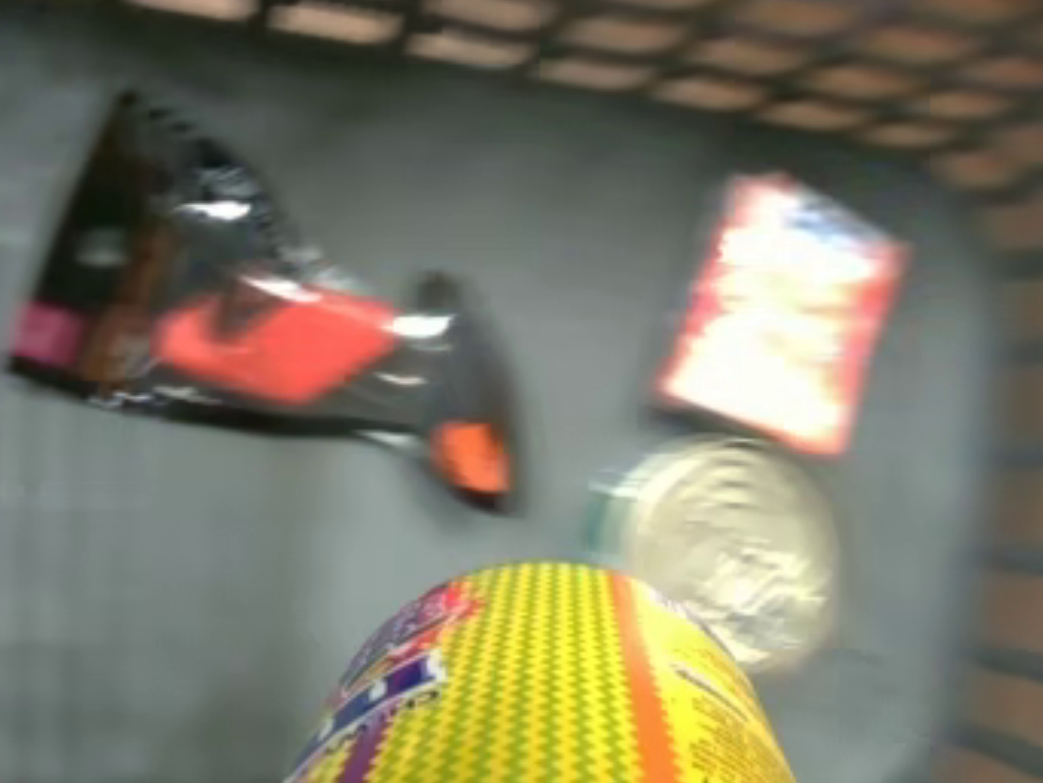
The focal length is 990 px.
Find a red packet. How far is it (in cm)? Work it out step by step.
Pixel: (794, 287)
Endpoints: (748, 425), (828, 201)
Size in the image = √((828 − 748)² + (425 − 201)²) = 238 px
Actual size ≈ 7.2 cm
Depth = focal length × actual size / size in the image = 990 × 7.2 / 238 = 29.9 cm
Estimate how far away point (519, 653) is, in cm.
9.8
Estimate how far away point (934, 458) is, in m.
0.352
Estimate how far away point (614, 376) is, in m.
0.314
